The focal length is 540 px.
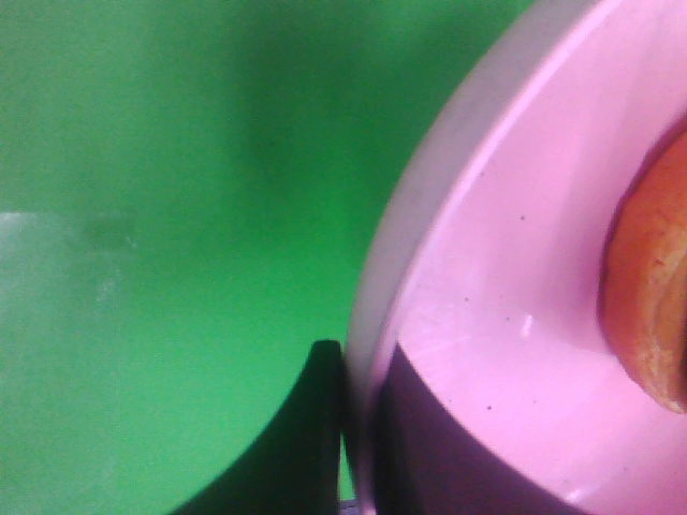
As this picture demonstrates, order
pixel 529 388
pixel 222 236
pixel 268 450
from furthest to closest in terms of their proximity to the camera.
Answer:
pixel 222 236 > pixel 529 388 > pixel 268 450

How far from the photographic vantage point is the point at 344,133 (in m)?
0.200

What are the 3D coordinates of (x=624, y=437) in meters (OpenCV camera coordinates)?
(0.087, 0.062, 0.168)

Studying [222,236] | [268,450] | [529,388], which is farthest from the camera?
[222,236]

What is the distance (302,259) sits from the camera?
8.25 inches

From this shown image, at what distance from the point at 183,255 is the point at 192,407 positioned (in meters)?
0.063

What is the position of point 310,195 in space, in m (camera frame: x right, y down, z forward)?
(-0.013, -0.016, 0.203)

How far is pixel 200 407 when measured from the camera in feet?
0.695

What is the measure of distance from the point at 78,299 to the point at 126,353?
0.026 meters

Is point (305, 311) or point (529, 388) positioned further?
point (305, 311)

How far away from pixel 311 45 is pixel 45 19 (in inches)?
3.15

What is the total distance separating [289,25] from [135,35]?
0.049 metres

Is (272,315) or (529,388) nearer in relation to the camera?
(529,388)

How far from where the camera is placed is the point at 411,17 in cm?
19.7

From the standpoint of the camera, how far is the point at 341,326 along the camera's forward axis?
227 mm

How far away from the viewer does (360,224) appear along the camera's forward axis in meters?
0.216

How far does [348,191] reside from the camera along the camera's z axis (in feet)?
0.685

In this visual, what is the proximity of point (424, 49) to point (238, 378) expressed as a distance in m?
0.147

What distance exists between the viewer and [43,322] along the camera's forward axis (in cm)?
17.8

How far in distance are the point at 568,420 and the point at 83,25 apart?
18.2 cm

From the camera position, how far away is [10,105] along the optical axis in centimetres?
15.5

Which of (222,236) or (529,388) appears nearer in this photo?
(529,388)

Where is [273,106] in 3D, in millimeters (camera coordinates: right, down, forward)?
(-25, -45, 186)
